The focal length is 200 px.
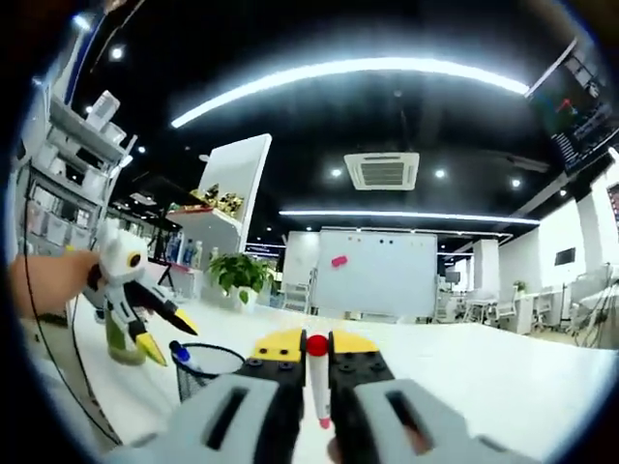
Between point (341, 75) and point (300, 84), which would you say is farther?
point (300, 84)

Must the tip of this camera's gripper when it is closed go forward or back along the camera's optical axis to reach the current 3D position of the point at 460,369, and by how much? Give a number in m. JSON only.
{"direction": "forward", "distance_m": 0.183}

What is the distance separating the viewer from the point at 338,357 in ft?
0.25

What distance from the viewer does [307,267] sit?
17.269ft

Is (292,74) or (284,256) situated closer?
(292,74)

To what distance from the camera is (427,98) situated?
1.75 meters

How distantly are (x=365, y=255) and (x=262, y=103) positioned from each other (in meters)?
2.22

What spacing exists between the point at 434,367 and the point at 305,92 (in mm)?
2606

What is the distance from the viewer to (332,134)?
8.586ft

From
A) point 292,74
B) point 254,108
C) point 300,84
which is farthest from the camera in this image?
point 254,108

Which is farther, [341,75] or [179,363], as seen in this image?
[341,75]

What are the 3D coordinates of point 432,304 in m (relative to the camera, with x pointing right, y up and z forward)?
(0.783, -0.512, 1.202)

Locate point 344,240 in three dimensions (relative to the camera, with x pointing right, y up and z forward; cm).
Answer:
(17.9, -6.3, 150.7)

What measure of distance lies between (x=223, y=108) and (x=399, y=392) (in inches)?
120.55

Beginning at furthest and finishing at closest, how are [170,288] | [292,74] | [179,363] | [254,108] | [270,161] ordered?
[270,161] → [254,108] → [292,74] → [170,288] → [179,363]

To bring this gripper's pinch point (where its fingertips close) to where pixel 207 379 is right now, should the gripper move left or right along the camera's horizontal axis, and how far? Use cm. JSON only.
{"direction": "left", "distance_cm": 11.6}

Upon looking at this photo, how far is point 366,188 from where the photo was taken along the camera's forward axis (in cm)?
299.4

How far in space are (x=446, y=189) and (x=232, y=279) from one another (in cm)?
379.9

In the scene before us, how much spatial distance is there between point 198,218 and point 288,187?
114.86 inches

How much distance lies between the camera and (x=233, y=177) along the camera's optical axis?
1504 mm

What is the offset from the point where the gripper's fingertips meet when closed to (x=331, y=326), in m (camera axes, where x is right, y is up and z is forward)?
(0.039, -0.394, 0.767)

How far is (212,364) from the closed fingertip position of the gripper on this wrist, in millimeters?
196

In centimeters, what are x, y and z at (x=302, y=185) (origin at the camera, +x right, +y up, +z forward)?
(-35.8, 90.7, 388.4)

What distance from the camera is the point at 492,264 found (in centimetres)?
441.3

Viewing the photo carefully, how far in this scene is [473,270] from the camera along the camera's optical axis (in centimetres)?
502.6

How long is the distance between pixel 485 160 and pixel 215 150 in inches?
148.07

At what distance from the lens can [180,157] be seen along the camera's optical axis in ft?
10.04
